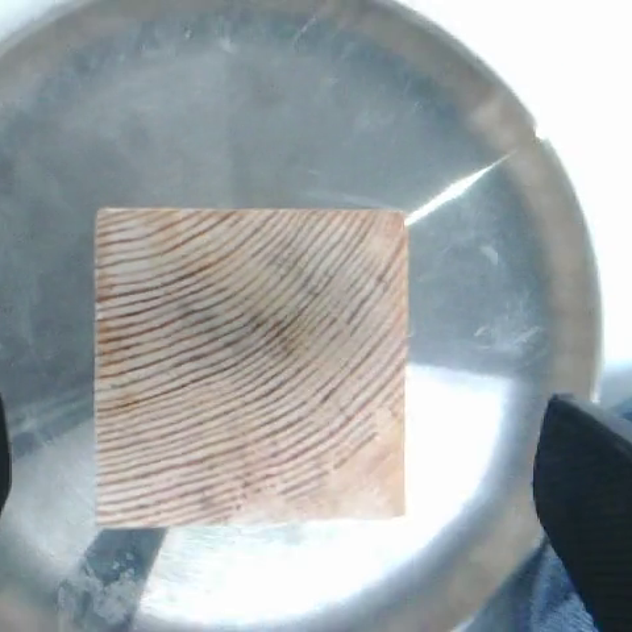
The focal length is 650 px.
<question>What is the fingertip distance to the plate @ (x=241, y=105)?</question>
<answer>0.152 m.</answer>
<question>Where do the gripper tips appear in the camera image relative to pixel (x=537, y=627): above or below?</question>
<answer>Above.</answer>
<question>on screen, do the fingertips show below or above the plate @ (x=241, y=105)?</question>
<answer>Below.</answer>
